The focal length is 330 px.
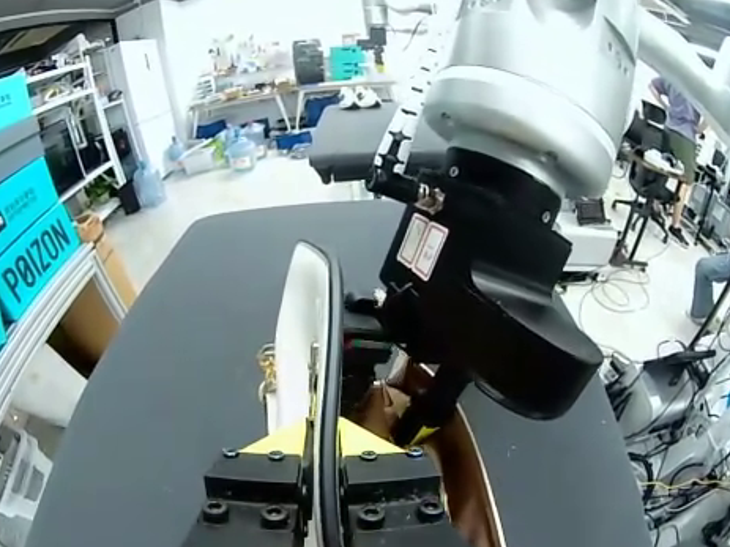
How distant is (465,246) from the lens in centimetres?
12.9

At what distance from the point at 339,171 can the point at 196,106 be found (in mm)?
4645

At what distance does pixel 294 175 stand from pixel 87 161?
249.6 cm

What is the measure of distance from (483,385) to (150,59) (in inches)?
213.87

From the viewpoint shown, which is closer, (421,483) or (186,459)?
(421,483)

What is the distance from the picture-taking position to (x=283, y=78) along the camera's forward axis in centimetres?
437.5

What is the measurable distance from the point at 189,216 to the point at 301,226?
2663 millimetres

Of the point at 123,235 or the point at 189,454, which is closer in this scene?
the point at 189,454

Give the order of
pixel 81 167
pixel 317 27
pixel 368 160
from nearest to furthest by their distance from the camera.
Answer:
1. pixel 368 160
2. pixel 81 167
3. pixel 317 27

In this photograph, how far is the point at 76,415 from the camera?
289 mm

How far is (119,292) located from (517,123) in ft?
3.83

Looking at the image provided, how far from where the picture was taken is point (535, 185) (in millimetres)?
123

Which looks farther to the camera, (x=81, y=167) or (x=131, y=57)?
(x=131, y=57)

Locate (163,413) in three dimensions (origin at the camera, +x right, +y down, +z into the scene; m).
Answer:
(-0.231, 0.161, 0.310)

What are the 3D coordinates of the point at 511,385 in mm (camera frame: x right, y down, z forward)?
(53, 38, 105)

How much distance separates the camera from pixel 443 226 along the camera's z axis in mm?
139

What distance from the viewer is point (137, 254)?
2.34 metres

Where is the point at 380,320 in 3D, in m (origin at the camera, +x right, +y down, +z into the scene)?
(0.008, 0.023, 0.166)

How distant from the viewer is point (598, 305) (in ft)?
5.39

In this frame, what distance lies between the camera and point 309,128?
439.7 cm

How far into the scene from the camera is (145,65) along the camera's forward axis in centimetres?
323.1

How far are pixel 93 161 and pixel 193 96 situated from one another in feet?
7.16

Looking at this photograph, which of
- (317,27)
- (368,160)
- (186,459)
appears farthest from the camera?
(317,27)
